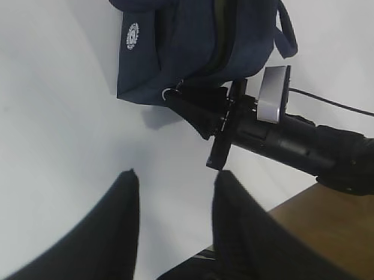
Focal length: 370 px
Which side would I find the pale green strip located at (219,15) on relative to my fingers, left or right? Going by the photo, right.
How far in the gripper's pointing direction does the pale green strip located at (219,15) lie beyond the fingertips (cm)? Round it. 21 centimeters more.
